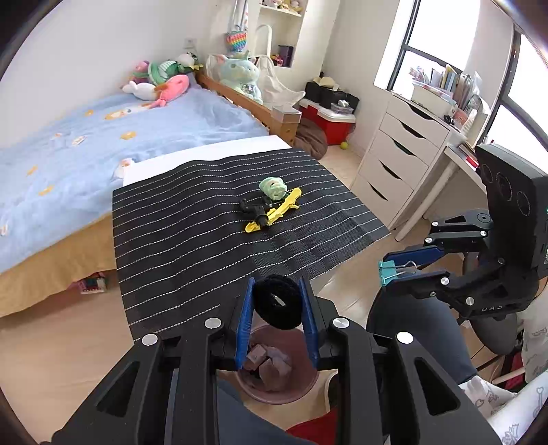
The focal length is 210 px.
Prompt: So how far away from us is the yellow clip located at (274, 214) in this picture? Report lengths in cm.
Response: 31.0 cm

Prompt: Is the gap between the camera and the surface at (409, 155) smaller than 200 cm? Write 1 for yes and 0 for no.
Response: 1

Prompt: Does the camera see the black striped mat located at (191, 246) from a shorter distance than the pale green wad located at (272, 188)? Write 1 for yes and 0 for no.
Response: 1

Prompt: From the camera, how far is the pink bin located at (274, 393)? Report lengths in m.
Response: 0.460 m

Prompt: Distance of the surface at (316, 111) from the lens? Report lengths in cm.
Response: 144.3 cm

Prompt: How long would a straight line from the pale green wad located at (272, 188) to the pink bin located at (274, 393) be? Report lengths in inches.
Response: 21.1 in

